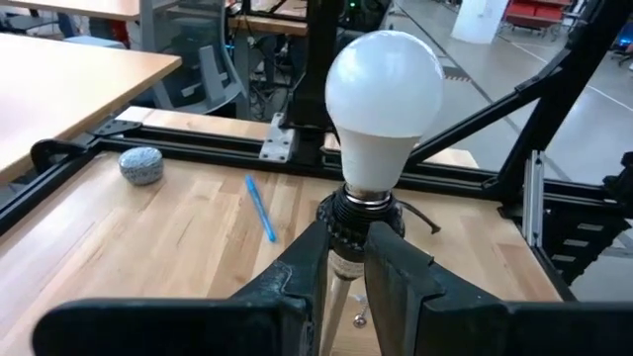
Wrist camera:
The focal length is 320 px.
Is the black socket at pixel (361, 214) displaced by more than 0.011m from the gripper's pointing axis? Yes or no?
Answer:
Yes
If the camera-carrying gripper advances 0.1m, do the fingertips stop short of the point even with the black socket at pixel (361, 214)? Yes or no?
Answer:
No
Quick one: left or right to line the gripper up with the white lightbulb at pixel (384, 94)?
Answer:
Right
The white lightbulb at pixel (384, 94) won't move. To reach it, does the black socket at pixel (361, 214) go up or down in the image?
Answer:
Up
